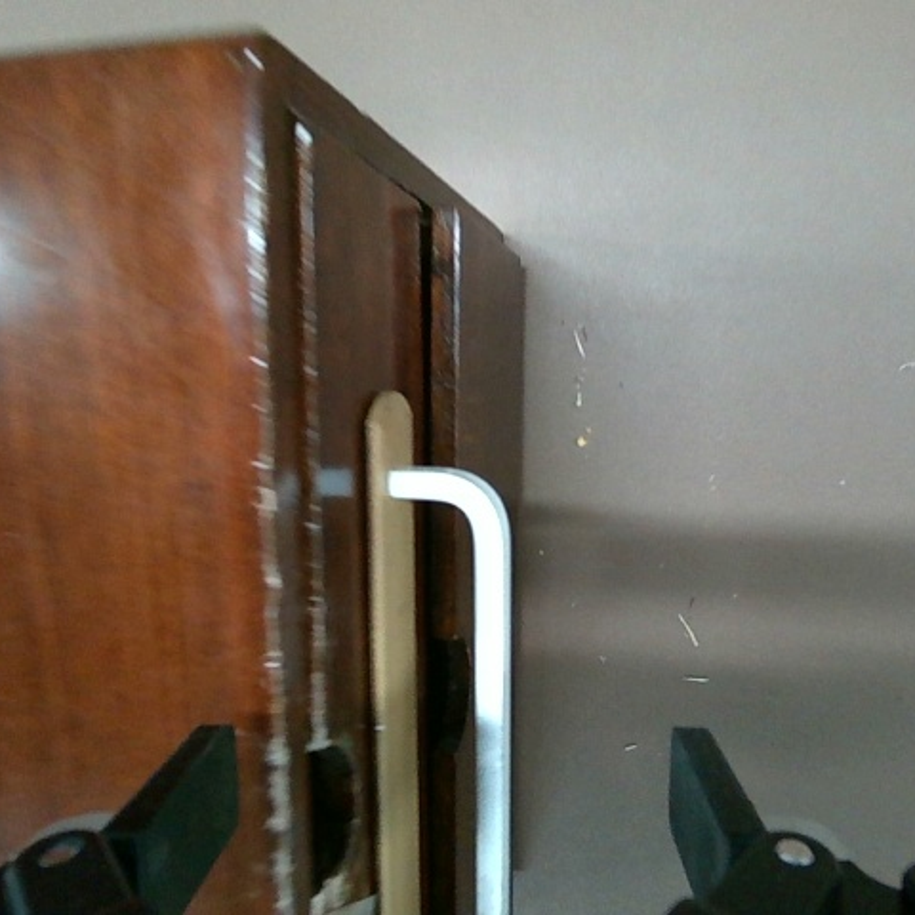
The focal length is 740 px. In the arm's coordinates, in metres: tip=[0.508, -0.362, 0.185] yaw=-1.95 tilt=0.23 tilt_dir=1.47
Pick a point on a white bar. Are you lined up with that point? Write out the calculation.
White bar: pixel (464, 490)
Going straight down, the gripper lands at: (493, 674)
Error right in the image ≈ -0.007 m
Error up in the image ≈ 0.050 m
Image right, in the arm's axes = (cos(yaw), sin(yaw)) = (cos(-1.95), sin(-1.95)) = (-0.370, -0.929)
Image up, in the arm's axes = (-sin(yaw), cos(yaw)) = (0.929, -0.370)
Move = error right · image right + error up · image up = -0.007 · (-0.370, -0.929) + 0.050 · (0.929, -0.370) = (0.049, -0.012) m
Goal = tip + move = (0.508, -0.362) + (0.049, -0.012) = (0.557, -0.374) m
Length of the move = √(0.049² + (-0.012)²) = 0.050 m
Lined up (within 0.02 m)? 0.050 ≥ 0.02, so no
